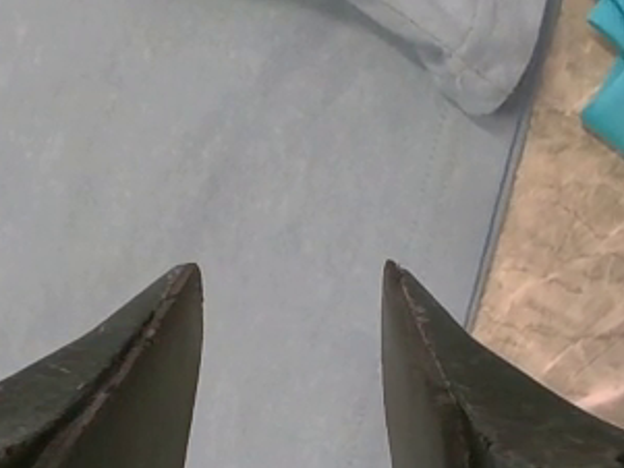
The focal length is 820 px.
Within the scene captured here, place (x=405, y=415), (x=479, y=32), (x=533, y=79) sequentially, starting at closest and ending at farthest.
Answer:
(x=405, y=415)
(x=479, y=32)
(x=533, y=79)

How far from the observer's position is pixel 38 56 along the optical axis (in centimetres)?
26.4

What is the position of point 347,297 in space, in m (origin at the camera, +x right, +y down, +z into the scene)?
(0.011, 0.020, 0.263)

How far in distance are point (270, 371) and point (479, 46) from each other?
12.1 centimetres

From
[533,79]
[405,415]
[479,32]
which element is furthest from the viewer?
[533,79]

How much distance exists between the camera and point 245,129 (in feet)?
0.858

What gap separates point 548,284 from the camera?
0.260m

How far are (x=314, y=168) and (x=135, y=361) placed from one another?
166 millimetres

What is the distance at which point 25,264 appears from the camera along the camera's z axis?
269 millimetres

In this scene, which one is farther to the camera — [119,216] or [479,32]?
[119,216]

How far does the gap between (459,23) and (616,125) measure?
0.060 meters

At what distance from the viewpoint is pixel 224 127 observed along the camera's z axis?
262 mm

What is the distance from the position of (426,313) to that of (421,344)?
0.013 metres

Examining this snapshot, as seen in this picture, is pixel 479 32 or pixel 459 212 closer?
pixel 479 32

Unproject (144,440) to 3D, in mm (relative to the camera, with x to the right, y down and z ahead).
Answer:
(-21, 26, 105)

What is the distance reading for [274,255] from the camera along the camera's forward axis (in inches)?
10.39

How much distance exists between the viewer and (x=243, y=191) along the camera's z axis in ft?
0.863

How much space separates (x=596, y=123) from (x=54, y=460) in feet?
0.701

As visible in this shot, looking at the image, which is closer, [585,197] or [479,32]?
[479,32]

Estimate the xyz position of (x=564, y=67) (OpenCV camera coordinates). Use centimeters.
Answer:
(8.0, -5.3, 25.6)

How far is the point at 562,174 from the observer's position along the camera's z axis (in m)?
0.258

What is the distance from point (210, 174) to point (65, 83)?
2.22 inches

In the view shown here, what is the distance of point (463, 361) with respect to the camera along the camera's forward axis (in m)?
0.099
